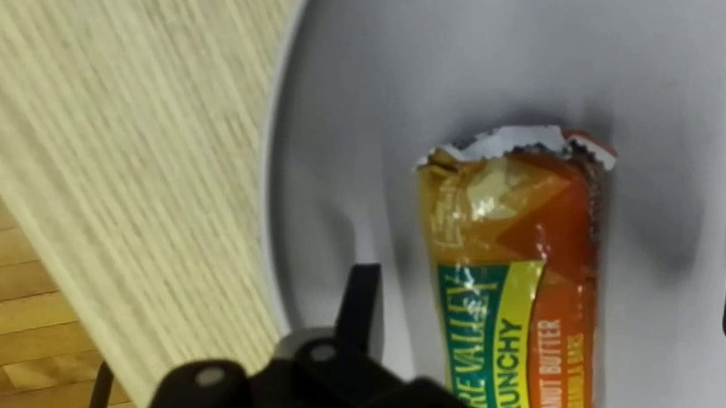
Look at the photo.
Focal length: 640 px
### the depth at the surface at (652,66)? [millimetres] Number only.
145

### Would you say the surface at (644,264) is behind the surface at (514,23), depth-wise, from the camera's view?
Yes.

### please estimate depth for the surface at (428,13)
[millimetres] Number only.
142

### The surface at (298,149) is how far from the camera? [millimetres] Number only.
152

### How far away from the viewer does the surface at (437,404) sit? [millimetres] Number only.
93

